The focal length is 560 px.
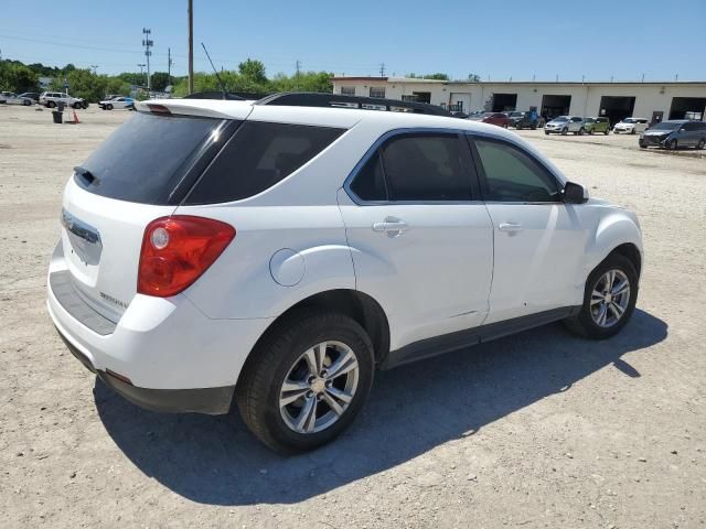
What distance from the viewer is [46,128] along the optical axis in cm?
2898

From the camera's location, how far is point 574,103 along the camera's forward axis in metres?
65.6

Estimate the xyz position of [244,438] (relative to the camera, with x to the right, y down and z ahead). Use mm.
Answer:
(-616, 986, 3180)

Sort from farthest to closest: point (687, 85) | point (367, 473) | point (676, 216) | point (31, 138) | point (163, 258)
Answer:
point (687, 85) > point (31, 138) > point (676, 216) > point (367, 473) > point (163, 258)

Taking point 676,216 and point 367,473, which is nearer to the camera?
point 367,473

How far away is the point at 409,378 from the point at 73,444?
2160mm

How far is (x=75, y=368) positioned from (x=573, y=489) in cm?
319

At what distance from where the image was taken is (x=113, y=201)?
2.76 m

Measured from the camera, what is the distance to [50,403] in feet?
11.1

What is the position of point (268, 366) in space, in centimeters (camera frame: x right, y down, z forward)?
(-41, 49, 271)

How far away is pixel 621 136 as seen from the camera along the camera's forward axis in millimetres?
52500

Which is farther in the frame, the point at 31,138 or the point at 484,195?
the point at 31,138

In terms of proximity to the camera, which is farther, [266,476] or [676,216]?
[676,216]

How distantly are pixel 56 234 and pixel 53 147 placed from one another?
45.8ft

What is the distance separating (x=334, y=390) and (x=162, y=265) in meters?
1.18

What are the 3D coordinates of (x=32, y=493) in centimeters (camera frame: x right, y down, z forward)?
(-151, 108, 263)

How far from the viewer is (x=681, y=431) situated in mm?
3477

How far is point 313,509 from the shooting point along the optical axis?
264 centimetres

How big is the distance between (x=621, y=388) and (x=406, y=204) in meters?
2.17

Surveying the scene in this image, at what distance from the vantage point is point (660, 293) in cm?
623

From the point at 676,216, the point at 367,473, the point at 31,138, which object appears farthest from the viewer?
the point at 31,138

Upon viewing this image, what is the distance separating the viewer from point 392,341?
3268 mm

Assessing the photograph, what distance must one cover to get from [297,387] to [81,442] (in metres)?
1.24
